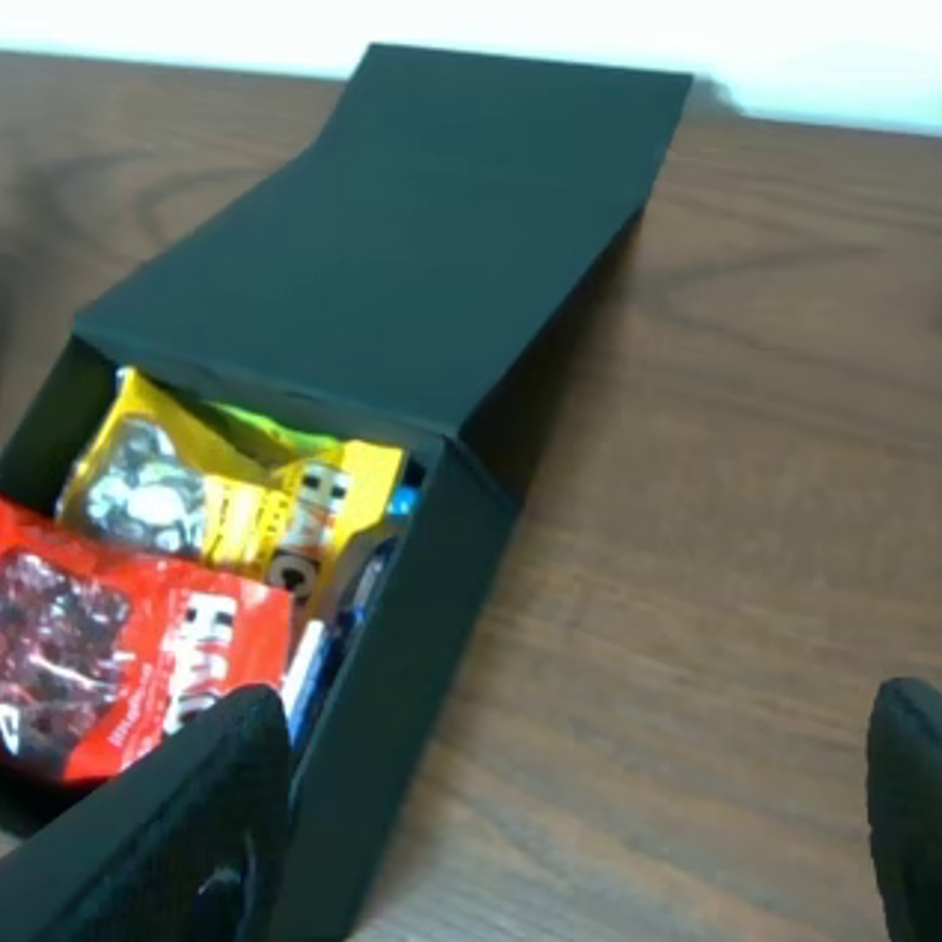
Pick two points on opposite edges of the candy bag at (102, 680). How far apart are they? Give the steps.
Physical size ≈ 8.5 cm
Edges: (68, 783), (145, 555)
Size in the image = √((145 − 68)² + (783 − 555)²) = 241 px
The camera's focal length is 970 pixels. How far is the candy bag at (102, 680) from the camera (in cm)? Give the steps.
Depth = focal length × physical size ÷ size in the image = 970 × 8.5 ÷ 241 = 34.2 cm
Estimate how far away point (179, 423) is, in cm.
41.8
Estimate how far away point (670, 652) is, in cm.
37.5
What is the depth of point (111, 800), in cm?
7.0
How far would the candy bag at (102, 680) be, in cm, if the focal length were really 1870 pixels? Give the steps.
Depth = focal length × physical size ÷ size in the image = 1870 × 8.5 ÷ 241 = 66.0 cm
